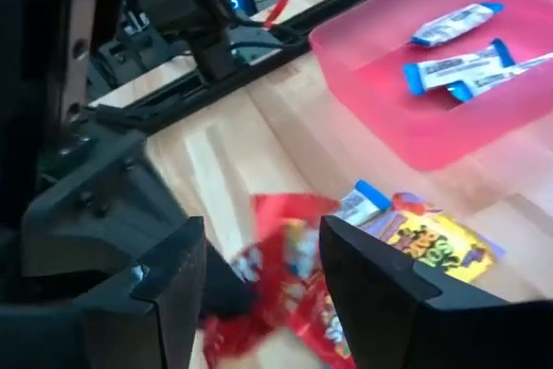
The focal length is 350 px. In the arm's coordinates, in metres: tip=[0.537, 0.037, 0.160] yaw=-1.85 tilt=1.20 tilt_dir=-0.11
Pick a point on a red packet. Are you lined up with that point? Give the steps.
Red packet: pixel (315, 320)
Going straight down, the gripper lands at: (280, 249)
Error right in the image ~ -0.016 m (as if seen from straight overhead; perspective puts the point's pixel right of the landing spot)
Error up in the image ~ 0.033 m (as if seen from straight overhead; perspective puts the point's pixel below the landing spot)
Image right, in the arm's axes = (cos(yaw), sin(yaw)) = (cos(-1.85), sin(-1.85)) = (-0.276, -0.961)
Image up, in the arm's axes = (-sin(yaw), cos(yaw)) = (0.961, -0.276)
Move = error right * image right + error up * image up = -0.016 * (-0.276, -0.961) + 0.033 * (0.961, -0.276) = (0.036, 0.006) m
New position = tip + move = (0.537, 0.037) + (0.036, 0.006) = (0.573, 0.043) m
Distance to move = sqrt(0.036**2 + 0.006**2) = 0.036 m
Lined up (within 0.02 m)? 0.036 >= 0.02, so no
